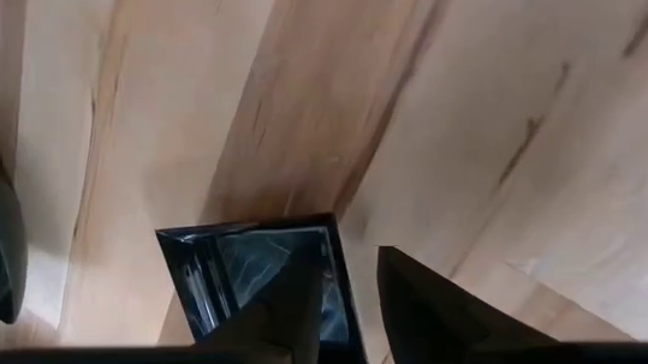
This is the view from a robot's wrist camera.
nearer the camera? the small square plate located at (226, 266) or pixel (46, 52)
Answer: The small square plate located at (226, 266).
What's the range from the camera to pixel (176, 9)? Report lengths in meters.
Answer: 0.118 m.
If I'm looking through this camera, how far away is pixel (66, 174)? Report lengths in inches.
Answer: 6.0 in.
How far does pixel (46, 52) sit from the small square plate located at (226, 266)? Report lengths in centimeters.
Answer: 10.3 cm.
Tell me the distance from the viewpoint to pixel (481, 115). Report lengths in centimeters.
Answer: 10.0 cm.
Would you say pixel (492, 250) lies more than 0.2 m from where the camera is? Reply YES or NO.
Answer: NO.
